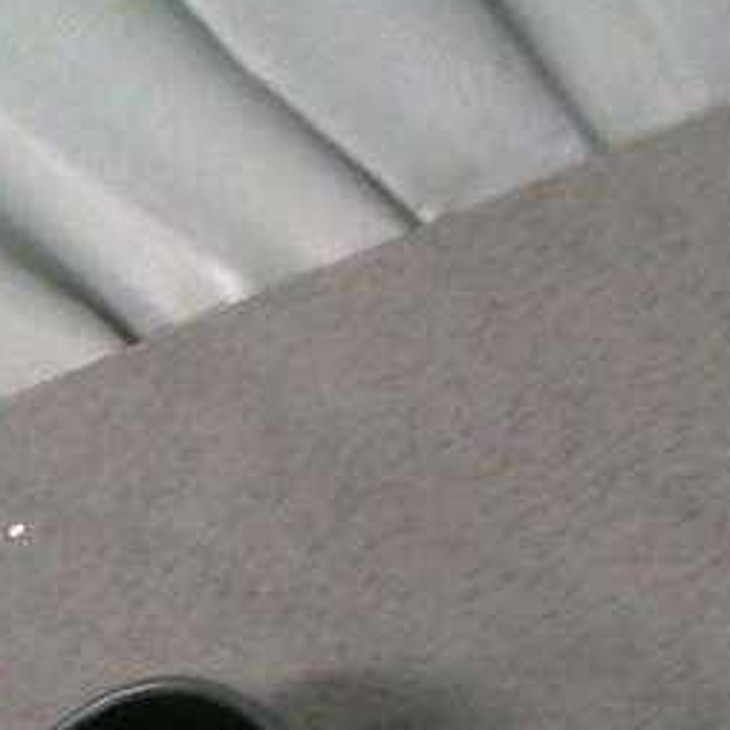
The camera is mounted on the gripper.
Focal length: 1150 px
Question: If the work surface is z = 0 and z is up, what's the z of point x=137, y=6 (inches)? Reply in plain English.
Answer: It's 5.7in up.

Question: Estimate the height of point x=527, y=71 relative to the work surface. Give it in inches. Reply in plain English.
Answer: It's 1.6in up.

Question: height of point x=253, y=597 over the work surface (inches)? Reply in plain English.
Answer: It's 0.0in up.

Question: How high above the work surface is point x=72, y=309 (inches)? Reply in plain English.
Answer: It's 1.1in up.

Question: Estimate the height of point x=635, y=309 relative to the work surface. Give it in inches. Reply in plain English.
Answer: It's 0.0in up.

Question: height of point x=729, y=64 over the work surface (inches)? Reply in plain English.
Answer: Its height is 0.6in.

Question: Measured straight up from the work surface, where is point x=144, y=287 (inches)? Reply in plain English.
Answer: Its height is 0.8in.

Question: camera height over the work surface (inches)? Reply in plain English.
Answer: It's 11.6in up.

